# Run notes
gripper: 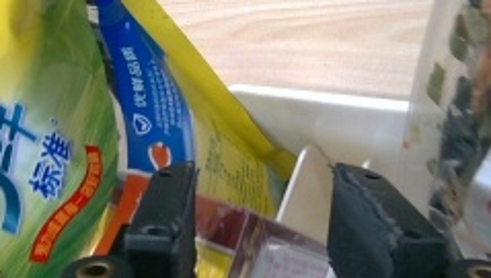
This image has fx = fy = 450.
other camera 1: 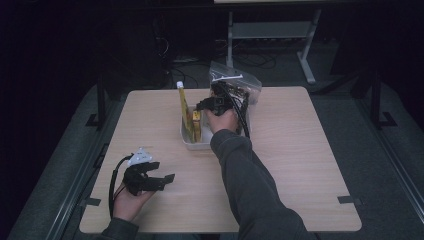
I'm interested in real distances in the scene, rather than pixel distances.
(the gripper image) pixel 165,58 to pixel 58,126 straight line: 53 mm
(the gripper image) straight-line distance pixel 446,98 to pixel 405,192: 52 mm
